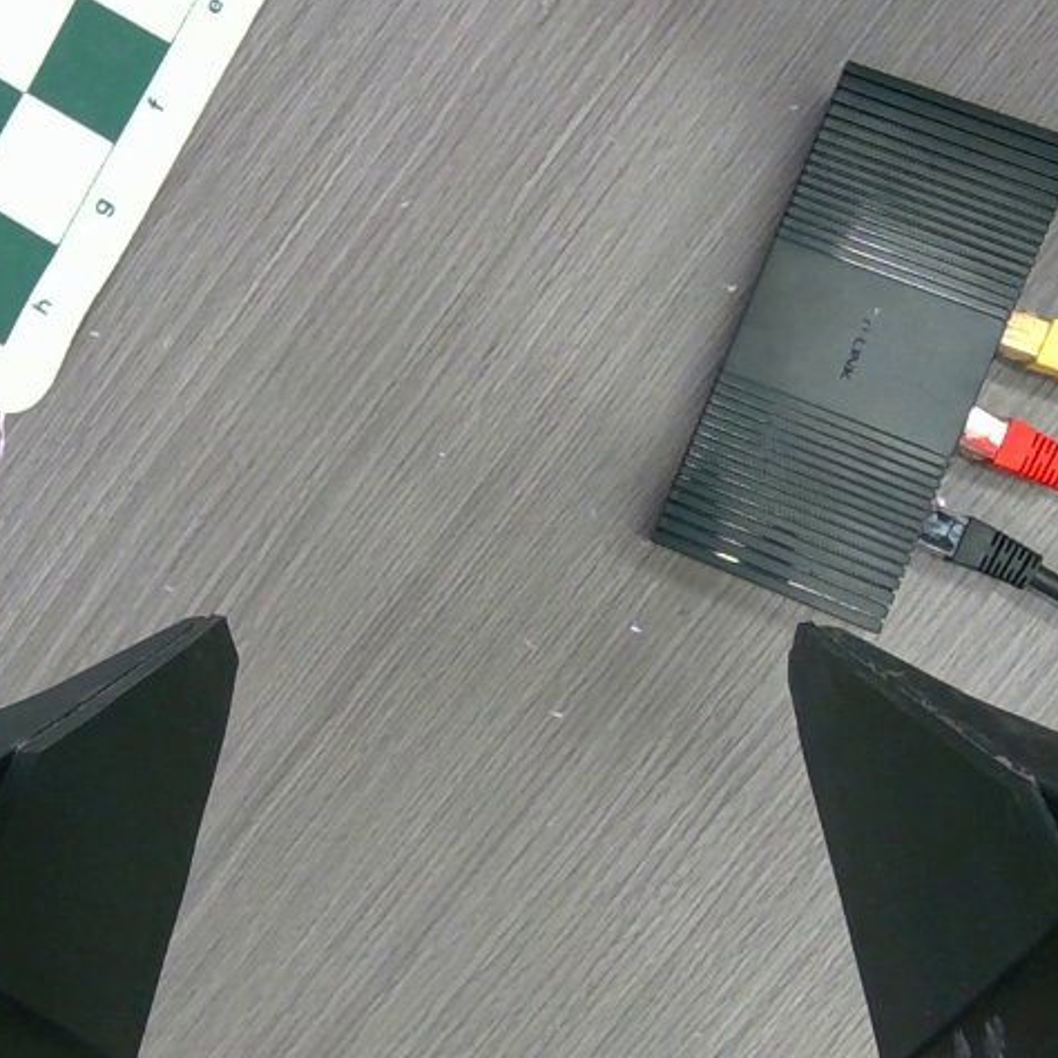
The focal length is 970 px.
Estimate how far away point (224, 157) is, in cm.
30.4
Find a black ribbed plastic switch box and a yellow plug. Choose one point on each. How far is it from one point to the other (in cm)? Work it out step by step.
Black ribbed plastic switch box: at (925, 199), depth ≈ 25.3 cm
Yellow plug: at (1050, 344), depth ≈ 25.6 cm
Gap in the image plane ≈ 5.1 cm
Depth gap = 25.6 − 25.3 = 0.3 cm
Straight-line distance = √(gap in the image plane² + depth gap²) = √(5.1² + 0.3²) = 5.1 cm
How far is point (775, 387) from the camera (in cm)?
25.6
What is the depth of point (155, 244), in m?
0.306
